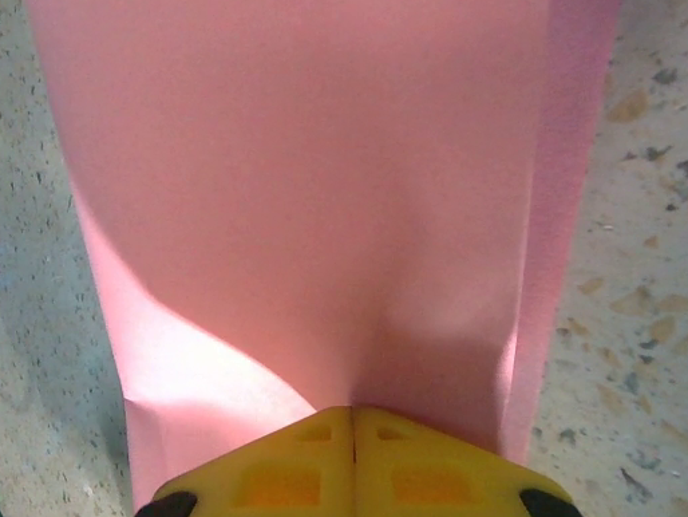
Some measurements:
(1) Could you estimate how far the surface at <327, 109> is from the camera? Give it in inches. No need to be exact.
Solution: 3 in
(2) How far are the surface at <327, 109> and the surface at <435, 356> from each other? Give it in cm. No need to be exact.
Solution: 4 cm
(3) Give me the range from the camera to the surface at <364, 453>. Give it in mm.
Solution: 74 mm
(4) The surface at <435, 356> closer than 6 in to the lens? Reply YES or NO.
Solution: YES
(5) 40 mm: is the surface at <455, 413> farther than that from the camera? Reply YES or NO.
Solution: YES
